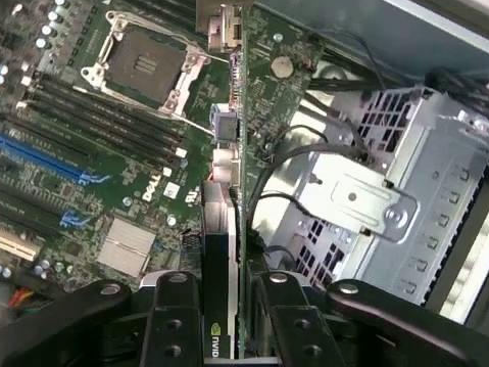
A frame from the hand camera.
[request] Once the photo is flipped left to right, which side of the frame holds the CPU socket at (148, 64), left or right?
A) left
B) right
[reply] B
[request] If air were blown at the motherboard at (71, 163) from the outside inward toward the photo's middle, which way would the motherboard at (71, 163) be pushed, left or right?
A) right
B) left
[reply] A
